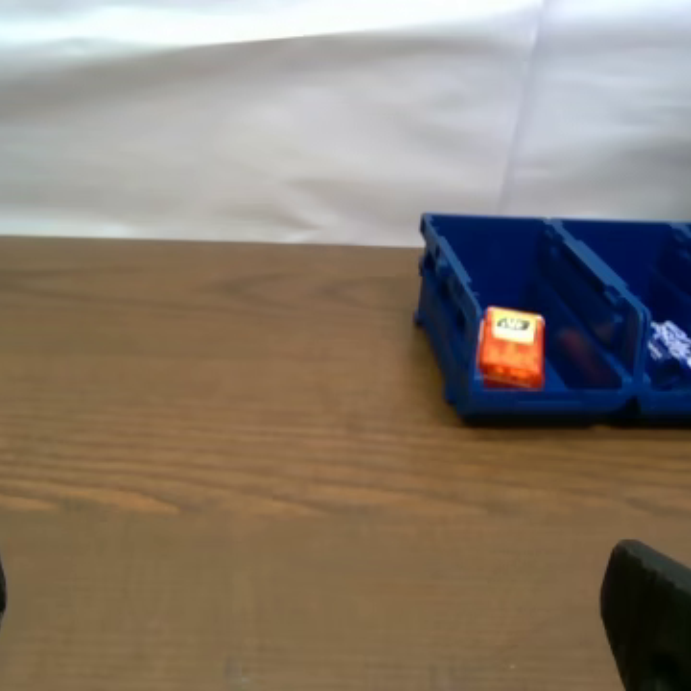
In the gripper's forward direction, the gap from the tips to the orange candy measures 291 millimeters.
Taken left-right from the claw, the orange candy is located 120 millimeters to the right.
